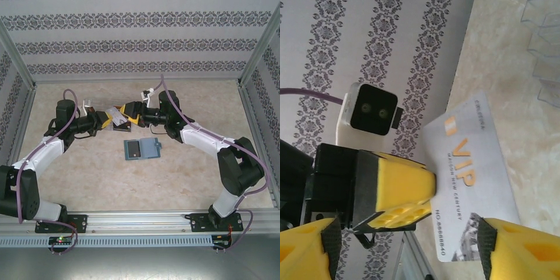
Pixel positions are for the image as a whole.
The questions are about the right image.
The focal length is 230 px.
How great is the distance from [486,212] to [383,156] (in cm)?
8.0

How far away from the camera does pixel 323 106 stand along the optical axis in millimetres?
586

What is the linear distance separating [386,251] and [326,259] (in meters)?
0.739

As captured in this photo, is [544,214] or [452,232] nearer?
[452,232]

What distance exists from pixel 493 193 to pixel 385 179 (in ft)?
0.212

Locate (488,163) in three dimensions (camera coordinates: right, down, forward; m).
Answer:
(0.038, 0.013, 0.127)

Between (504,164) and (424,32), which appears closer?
(504,164)

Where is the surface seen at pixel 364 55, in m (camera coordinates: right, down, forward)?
(-0.146, -0.222, 0.594)

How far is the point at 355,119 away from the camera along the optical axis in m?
0.200

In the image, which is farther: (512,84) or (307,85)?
(307,85)

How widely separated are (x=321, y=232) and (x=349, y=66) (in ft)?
1.899

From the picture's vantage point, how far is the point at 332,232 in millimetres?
84

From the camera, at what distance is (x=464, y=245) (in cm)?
12.9

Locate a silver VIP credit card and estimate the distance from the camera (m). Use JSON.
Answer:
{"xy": [472, 186], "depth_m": 0.131}

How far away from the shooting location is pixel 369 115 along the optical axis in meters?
0.207

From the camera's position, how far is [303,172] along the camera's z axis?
0.751 ft

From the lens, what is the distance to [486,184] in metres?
0.127

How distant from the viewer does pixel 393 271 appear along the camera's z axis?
0.755 metres
